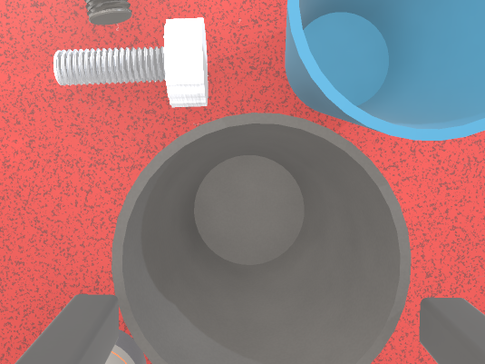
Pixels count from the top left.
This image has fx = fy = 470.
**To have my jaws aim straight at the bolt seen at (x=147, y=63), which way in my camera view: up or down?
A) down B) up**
B

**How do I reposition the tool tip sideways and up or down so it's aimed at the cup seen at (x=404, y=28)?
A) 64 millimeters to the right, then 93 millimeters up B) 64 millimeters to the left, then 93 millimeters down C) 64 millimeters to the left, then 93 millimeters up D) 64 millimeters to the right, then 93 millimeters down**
A

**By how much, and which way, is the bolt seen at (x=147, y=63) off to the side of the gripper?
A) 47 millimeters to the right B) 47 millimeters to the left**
B

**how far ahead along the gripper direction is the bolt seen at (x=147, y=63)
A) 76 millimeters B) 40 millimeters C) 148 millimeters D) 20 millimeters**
A

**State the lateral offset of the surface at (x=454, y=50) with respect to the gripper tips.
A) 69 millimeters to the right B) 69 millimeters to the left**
A

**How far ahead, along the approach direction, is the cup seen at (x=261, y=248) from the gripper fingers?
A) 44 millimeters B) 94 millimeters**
B

